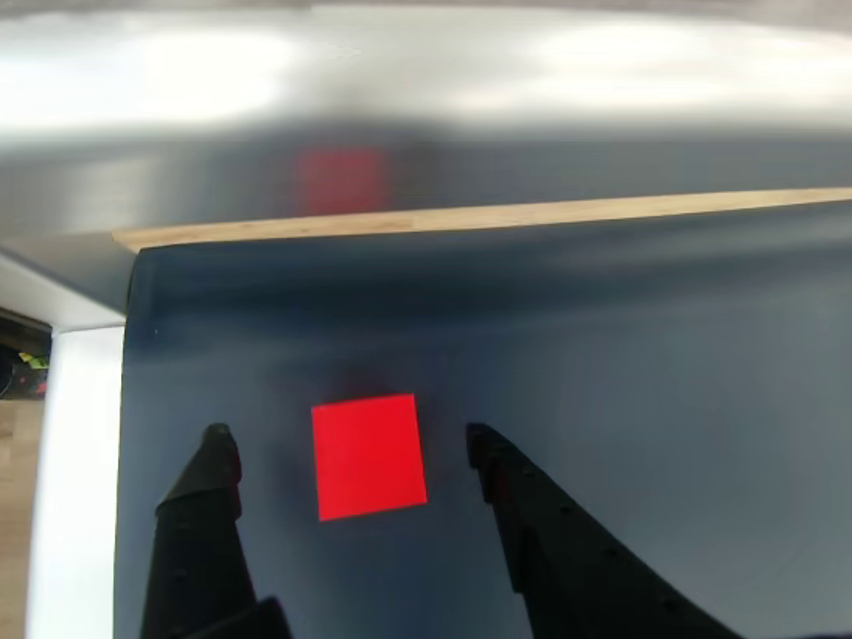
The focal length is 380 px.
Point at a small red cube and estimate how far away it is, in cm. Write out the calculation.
Location: (367, 457)
Edge pixels: (360, 400), (374, 512)
Apparent size = sqrt((374 - 360)^2 + (512 - 400)^2) = 113 px
Real size: about 3.0 cm
Distance = focal length * real size / apparent size = 380 * 3.0 / 113 = 10.1 cm
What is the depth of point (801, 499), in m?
0.148
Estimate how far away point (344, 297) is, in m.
0.151
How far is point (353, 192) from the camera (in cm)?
8.3
